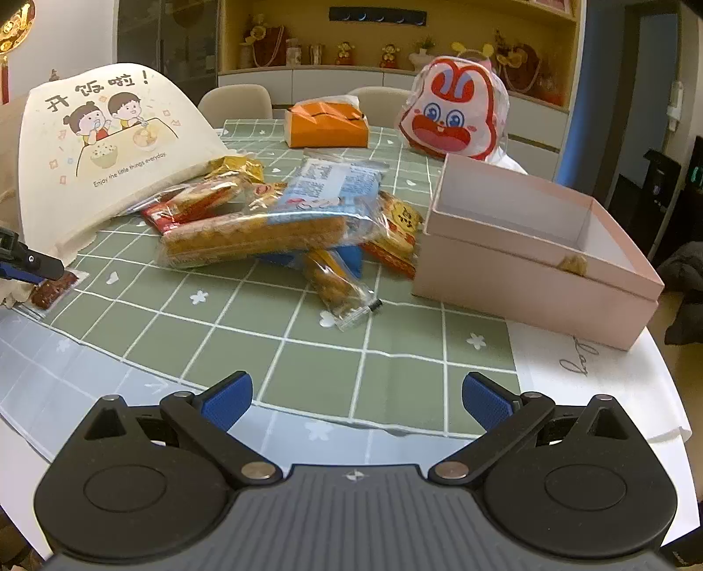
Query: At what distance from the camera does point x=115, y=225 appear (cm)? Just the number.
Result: 31.0
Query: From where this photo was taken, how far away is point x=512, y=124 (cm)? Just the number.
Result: 117.1
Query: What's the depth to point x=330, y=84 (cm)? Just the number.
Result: 124.2
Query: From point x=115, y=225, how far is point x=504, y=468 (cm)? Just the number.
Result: 42.5
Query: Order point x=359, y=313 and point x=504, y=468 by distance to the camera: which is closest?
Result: point x=504, y=468
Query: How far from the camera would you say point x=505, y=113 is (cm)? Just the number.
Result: 49.5
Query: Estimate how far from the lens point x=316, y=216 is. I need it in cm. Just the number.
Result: 22.3
